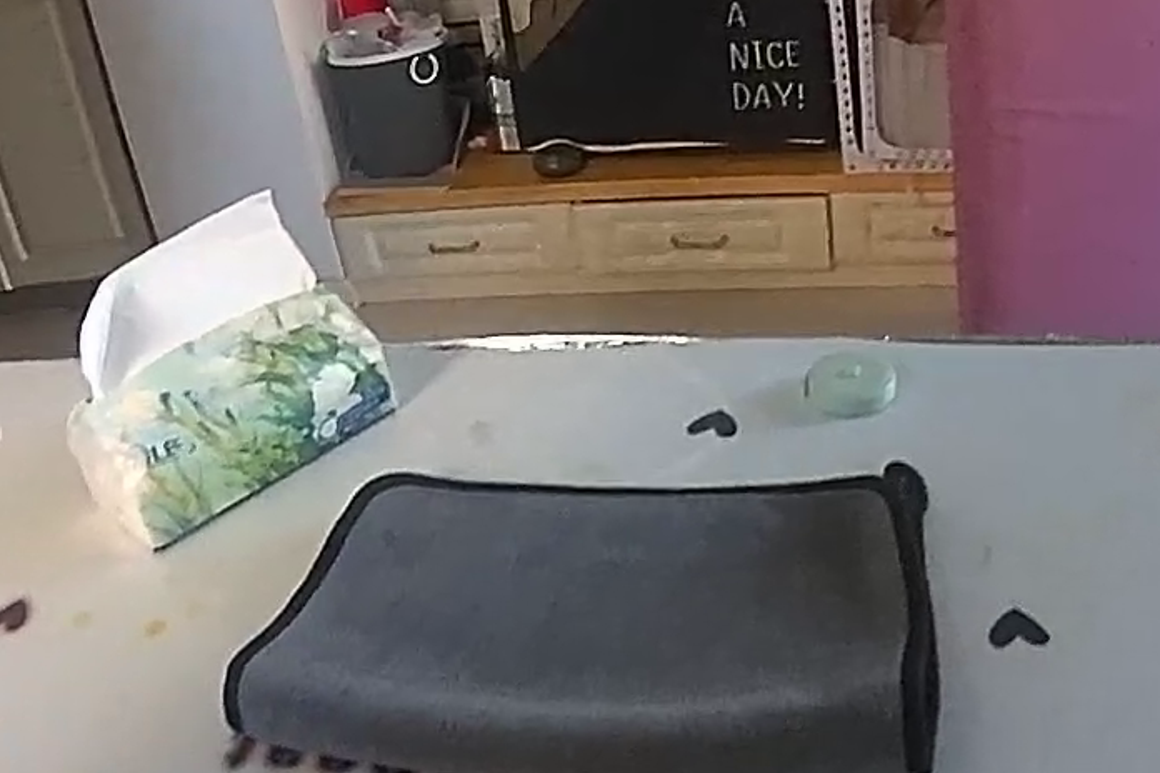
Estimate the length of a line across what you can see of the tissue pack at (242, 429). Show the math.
Actual size ≈ 9.2 cm
Opposite edges: (190, 341), (273, 481)
Size in the image = sqrt((273 - 190)^2 + (481 - 341)^2) = 163 px
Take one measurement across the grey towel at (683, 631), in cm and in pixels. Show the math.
Actual size ≈ 30.0 cm
Opposite edges: (250, 642), (932, 626)
Size in the image = sqrt((932 - 250)^2 + (642 - 626)^2) = 682 px
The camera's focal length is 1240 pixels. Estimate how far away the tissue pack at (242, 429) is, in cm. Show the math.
Depth = focal length * actual size / size in the image = 1240 * 9.2 / 163 = 70.0 cm
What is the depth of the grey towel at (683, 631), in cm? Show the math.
Depth = focal length * actual size / size in the image = 1240 * 30.0 / 682 = 54.5 cm
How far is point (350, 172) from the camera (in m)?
2.464
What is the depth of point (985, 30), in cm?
169.1
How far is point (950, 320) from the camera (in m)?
2.101
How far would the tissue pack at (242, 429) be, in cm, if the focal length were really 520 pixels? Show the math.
Depth = focal length * actual size / size in the image = 520 * 9.2 / 163 = 29.3 cm
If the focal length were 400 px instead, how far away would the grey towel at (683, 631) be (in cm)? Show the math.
Depth = focal length * actual size / size in the image = 400 * 30.0 / 682 = 17.6 cm
